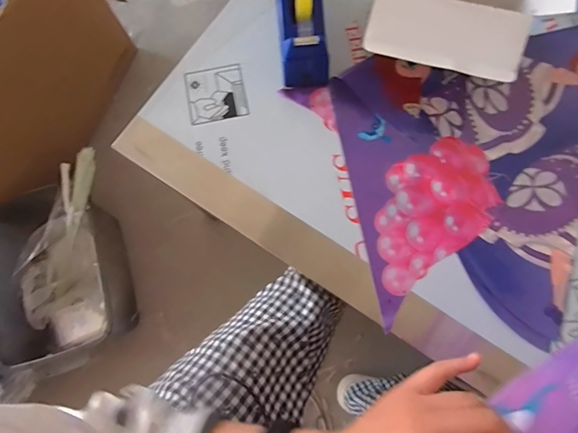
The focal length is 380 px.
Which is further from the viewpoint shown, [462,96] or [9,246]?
[9,246]

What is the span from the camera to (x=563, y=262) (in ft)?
1.70

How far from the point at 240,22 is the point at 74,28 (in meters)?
0.46

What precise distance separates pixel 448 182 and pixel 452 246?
0.314ft

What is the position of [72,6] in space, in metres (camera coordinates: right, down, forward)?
(-0.465, -0.453, 0.828)

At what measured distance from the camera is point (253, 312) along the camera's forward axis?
22.50 inches

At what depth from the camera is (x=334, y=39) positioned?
0.59 metres

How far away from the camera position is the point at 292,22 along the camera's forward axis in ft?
1.78

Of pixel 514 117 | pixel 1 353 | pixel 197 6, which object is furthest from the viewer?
pixel 197 6

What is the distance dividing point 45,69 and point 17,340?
57.6 cm

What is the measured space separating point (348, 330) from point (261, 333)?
1.540ft

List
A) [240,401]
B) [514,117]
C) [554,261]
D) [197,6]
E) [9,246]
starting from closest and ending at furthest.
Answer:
[240,401], [554,261], [514,117], [9,246], [197,6]

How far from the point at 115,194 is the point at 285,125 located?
2.052ft

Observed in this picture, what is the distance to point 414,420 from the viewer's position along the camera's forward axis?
24.7cm

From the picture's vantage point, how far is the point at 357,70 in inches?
23.30

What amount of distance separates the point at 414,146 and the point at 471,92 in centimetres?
12.9

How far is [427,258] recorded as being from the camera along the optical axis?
531mm

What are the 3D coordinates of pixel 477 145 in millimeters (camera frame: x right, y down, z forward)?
(282, -107, 568)

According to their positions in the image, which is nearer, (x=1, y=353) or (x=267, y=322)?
(x=267, y=322)

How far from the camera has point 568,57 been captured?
593 millimetres

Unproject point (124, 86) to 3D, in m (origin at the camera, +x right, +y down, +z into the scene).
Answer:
(-0.483, -0.384, 1.131)

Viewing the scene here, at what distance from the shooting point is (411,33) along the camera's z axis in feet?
1.68

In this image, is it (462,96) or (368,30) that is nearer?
(368,30)
